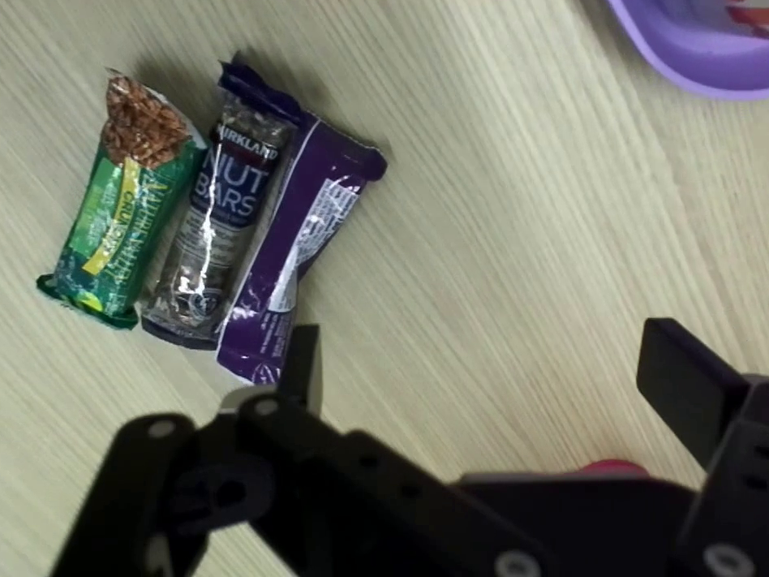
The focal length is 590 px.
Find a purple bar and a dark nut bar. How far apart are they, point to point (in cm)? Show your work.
Purple bar: pixel (304, 236), depth ~ 28.7 cm
Dark nut bar: pixel (222, 211), depth ~ 28.2 cm
Difference in the image plane ~ 4.0 cm
Depth difference = 28.7 - 28.2 = 0.5 cm
Straight-line distance = sqrt(difference in the image plane**2 + depth difference**2) = sqrt(4.0**2 + 0.5**2) = 4.0 cm
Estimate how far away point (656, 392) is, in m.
0.153
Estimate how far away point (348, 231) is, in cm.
30.7
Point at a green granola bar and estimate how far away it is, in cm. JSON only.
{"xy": [117, 227], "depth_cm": 28.2}
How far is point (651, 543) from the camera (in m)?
0.084
